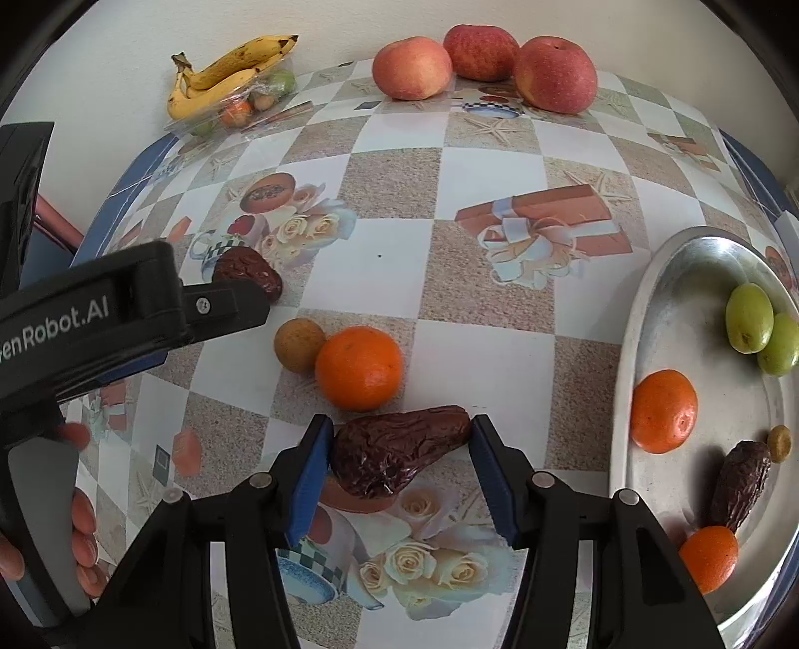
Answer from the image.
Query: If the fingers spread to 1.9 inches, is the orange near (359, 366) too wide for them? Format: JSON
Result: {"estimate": false}
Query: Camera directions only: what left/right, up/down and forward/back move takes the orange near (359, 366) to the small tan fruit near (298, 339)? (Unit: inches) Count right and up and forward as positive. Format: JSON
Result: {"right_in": -1.2, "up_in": 0.4, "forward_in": 0.7}
